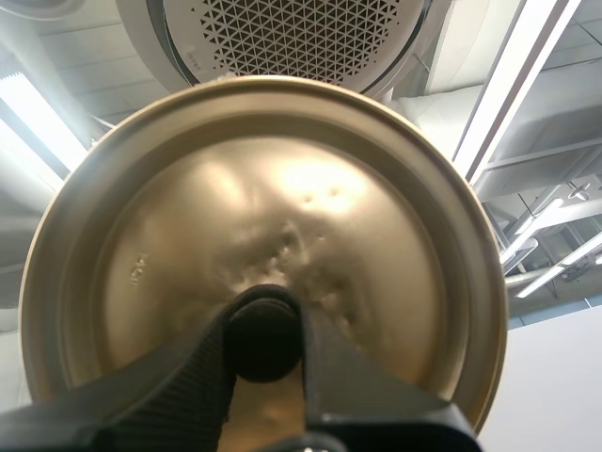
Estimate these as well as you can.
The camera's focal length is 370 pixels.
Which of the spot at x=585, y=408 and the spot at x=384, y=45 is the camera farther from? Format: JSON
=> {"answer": "spot at x=384, y=45"}
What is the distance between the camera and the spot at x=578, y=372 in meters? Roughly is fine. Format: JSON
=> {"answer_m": 0.42}
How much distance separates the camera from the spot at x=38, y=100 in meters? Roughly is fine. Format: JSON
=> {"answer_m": 1.09}
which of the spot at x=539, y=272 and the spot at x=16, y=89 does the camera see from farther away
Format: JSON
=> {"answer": "spot at x=539, y=272"}
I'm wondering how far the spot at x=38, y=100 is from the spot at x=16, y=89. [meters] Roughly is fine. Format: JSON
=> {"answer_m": 0.06}
